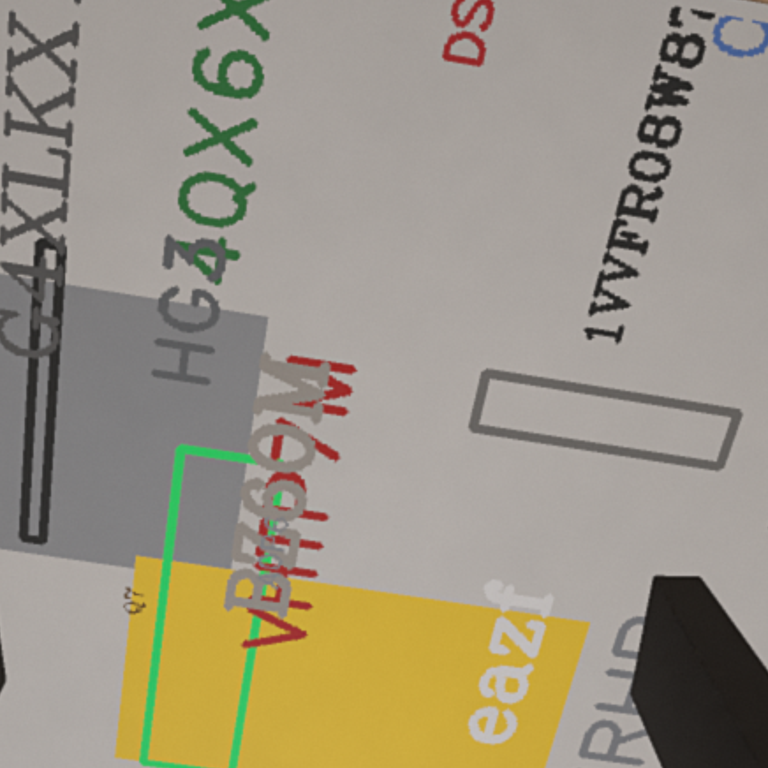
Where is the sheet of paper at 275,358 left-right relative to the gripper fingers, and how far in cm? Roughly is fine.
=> 1 centimetre left
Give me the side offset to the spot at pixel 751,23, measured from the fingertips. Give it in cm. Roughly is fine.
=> 7 centimetres right
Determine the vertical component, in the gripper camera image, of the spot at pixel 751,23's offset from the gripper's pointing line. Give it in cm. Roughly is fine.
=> 6 centimetres up
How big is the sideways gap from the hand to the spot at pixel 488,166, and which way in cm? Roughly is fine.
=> 3 centimetres right
